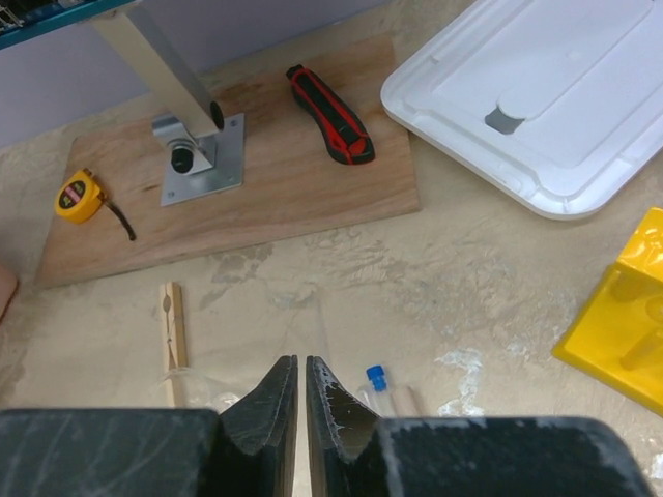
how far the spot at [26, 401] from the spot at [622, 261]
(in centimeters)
Somewhere around 53.6 cm.
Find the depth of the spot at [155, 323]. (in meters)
Roughly 0.433 m.
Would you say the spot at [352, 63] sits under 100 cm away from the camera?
yes
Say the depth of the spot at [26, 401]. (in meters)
Close to 0.446 m.
